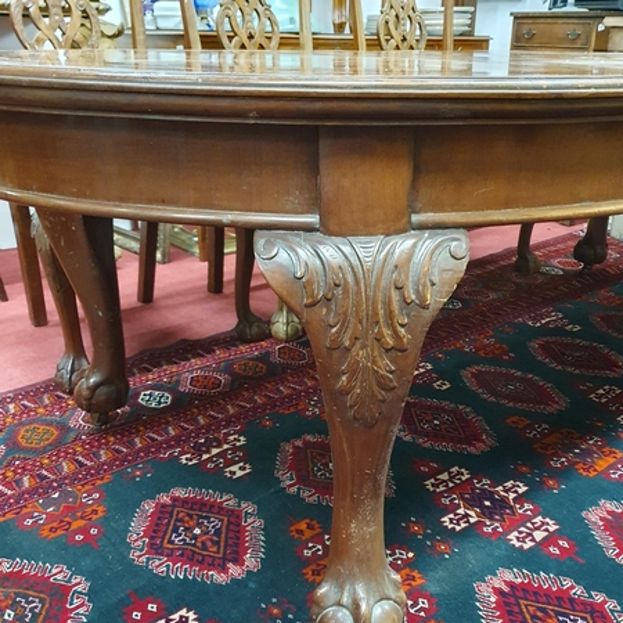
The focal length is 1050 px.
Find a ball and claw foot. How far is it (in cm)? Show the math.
Pixel: (359, 619)
Endpoints: (313, 622), (403, 616)
Apparent size = sqrt((403 - 313)**2 + (622 - 616)**2) = 90 px
Actual size ~ 12.8 cm
Depth = focal length * actual size / apparent size = 1050 * 12.8 / 90 = 149.3 cm
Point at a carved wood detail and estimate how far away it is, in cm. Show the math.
Pixel: (364, 298)
Endpoints: (353, 240), (375, 422)
Apparent size = sqrt((375 - 353)**2 + (422 - 240)**2) = 183 px
Actual size ~ 23.6 cm
Depth = focal length * actual size / apparent size = 1050 * 23.6 / 183 = 135.4 cm
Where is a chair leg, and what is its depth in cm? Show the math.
Pixel: (29, 265)
Endpoints: (18, 205), (40, 326)
Apparent size = sqrt((40 - 18)**2 + (326 - 205)**2) = 123 px
Actual size ~ 32.7 cm
Depth = focal length * actual size / apparent size = 1050 * 32.7 / 123 = 279.1 cm
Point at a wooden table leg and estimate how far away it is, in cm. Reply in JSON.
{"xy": [363, 396], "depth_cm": 139.3}
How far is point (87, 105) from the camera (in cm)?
126.7
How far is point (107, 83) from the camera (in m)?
1.237
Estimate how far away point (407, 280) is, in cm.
134.1
